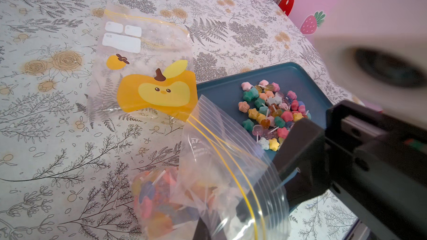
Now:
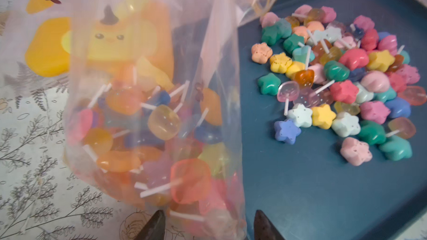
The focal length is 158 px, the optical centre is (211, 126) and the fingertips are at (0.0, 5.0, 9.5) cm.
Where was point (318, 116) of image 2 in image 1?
[272, 144]
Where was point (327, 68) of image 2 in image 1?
[275, 120]
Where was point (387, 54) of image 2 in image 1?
[301, 114]
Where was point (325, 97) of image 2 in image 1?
[274, 134]
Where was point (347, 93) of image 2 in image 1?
[284, 133]
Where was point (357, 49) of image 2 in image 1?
[288, 111]
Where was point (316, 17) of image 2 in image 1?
[270, 89]
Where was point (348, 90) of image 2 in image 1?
[284, 132]
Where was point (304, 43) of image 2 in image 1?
[264, 103]
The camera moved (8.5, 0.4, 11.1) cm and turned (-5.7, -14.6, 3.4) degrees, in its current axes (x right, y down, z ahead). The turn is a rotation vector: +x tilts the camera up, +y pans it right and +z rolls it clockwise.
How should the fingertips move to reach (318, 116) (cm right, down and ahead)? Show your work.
Same point in image 1: (272, 144)
Lens distortion: small
With the camera's turn undone = (272, 144) rotated by (5.7, 14.6, -3.4) degrees = (325, 124)
Shift in y = 124 − 116 = 8 px, too small to triangulate
Depth by eye ≈ 15.1 cm
Right of the camera = (x − centre x) × depth / focal length = (318 − 211) × 15.1 / 158 = 10.2 cm
Down from the camera = (y − centre y) × depth / focal length = (116 − 126) × 15.1 / 158 = -1.0 cm
From the fingertips = (right, down, depth) − fingertips = (10.2, -1.0, 15.1) − (0.0, 5.0, 9.5) = (10.2, -6.0, 5.6) cm
Between the fingers? no
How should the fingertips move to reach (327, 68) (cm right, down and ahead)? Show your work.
Same point in image 1: (275, 120)
Lens distortion: small, but non-square pixels can throw off triangulation
Depth by eye ≈ 15.9 cm
Right of the camera ≈ 11.7 cm
Down from the camera ≈ -5.4 cm
From the fingertips = (right, down, depth) − fingertips = (11.7, -5.4, 15.9) − (0.0, 5.0, 9.5) = (11.7, -10.4, 6.4) cm
Between the fingers? no
